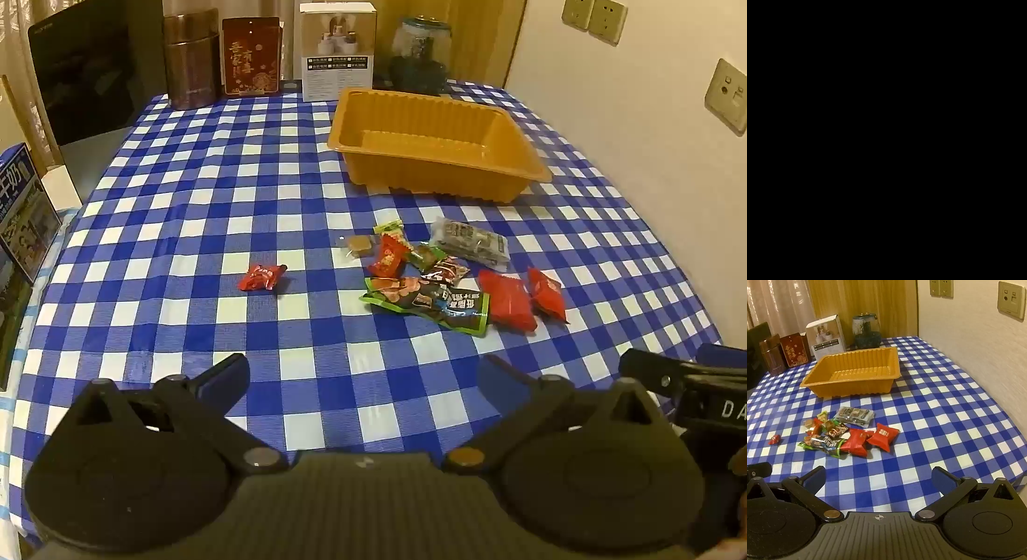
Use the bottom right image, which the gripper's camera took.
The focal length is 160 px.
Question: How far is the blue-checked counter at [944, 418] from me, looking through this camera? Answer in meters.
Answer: 0.351 meters

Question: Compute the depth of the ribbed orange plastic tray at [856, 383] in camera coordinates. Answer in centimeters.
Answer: 39.7 centimeters

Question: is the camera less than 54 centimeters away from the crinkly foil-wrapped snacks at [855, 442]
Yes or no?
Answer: Yes

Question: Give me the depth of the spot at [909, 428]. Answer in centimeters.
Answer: 33.9 centimeters

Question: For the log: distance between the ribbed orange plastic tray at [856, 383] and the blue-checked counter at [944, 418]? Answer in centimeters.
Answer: 23.0 centimeters

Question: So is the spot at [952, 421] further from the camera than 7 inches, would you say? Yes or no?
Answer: Yes

